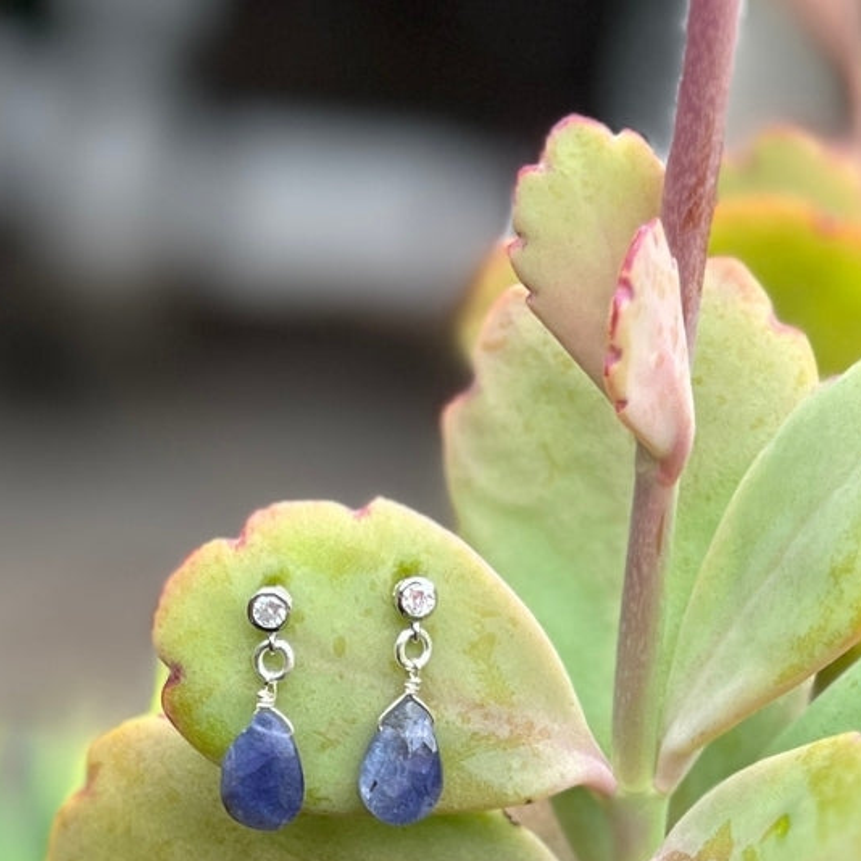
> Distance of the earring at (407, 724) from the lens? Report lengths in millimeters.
298
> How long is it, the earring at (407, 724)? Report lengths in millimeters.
22
